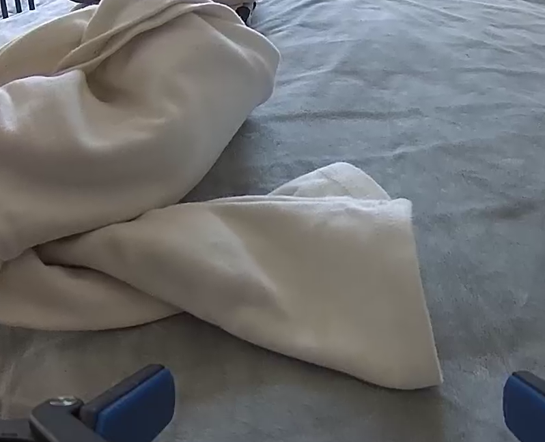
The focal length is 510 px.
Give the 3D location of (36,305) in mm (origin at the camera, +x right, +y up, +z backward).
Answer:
(-100, -34, -196)

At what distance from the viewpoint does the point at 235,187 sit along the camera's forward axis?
275 millimetres

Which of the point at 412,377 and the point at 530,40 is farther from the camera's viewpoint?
the point at 530,40

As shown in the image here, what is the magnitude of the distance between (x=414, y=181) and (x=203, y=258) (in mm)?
127

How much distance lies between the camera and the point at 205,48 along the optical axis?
23.2 centimetres

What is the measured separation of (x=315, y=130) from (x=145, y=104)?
0.417 feet

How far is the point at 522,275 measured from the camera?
0.21 meters

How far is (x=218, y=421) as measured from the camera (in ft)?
0.56

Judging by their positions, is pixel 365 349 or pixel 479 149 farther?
pixel 479 149

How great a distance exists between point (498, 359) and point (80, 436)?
156mm

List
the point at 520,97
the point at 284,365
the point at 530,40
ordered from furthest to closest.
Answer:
the point at 530,40 > the point at 520,97 > the point at 284,365

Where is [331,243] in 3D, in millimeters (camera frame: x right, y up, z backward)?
(22, -8, -189)

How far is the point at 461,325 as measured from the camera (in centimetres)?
18.9

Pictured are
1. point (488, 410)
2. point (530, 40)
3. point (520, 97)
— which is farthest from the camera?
point (530, 40)

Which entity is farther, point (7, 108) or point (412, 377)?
point (7, 108)

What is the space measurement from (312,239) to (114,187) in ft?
0.28

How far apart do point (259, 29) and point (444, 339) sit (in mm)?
368

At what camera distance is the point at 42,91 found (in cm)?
19.9

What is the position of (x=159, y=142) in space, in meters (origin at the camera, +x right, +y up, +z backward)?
(-0.048, 0.034, -0.212)

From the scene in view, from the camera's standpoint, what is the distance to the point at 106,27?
23.2 cm

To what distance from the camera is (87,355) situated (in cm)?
20.1

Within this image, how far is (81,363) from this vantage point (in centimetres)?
19.7

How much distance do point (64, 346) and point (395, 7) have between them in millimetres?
459
